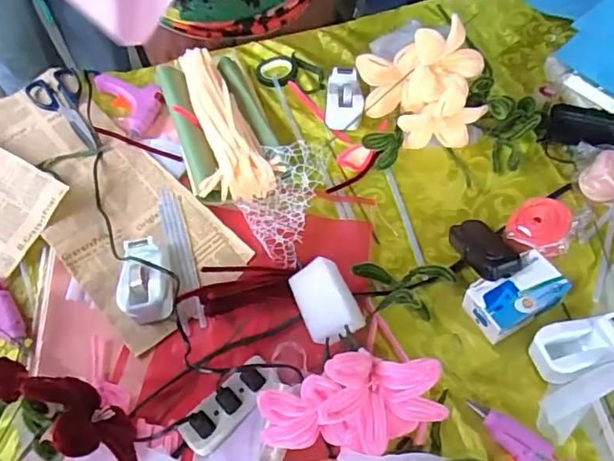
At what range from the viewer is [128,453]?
48.6 cm

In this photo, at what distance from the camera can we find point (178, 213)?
0.717 metres

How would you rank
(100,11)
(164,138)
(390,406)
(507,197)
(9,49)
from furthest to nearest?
(9,49) → (164,138) → (507,197) → (100,11) → (390,406)

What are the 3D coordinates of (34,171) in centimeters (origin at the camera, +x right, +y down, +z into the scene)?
(-35.9, -7.7, 71.9)

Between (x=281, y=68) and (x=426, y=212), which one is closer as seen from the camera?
(x=426, y=212)

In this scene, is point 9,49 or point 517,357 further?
point 9,49

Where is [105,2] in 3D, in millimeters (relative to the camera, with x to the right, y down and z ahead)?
(-218, -247, 589)

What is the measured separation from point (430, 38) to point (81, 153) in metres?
0.505

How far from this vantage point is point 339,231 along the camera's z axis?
2.287 ft

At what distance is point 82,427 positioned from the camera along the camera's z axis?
0.460m

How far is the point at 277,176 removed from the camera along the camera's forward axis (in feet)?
2.365

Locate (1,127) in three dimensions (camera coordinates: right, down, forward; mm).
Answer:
(-455, -154, 814)

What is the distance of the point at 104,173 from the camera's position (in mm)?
753

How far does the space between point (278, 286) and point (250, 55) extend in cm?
44.6

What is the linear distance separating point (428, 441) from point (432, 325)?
0.433 ft

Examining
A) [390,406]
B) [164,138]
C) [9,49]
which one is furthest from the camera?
[9,49]

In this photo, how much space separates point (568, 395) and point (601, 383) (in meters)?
0.040

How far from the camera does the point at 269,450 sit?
53.7 centimetres

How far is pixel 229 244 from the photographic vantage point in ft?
2.244

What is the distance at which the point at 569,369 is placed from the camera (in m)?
0.556

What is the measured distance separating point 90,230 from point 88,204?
0.039 metres

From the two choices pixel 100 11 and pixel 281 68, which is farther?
pixel 281 68

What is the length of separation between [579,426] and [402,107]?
1.534 ft
